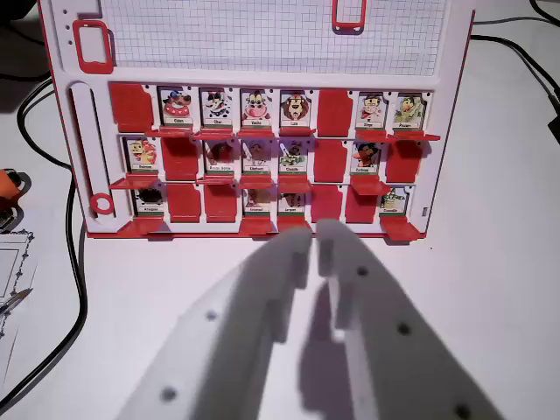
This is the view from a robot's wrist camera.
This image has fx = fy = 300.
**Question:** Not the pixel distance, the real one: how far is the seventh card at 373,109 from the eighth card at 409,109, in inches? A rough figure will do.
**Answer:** 1

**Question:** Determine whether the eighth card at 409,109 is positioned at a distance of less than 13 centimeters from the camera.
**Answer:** No.

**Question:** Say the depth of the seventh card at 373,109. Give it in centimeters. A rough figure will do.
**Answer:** 25

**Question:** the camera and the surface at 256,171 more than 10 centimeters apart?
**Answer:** Yes.

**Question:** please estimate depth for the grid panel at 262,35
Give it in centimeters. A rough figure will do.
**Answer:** 22

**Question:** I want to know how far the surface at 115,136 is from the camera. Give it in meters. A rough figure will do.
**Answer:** 0.24

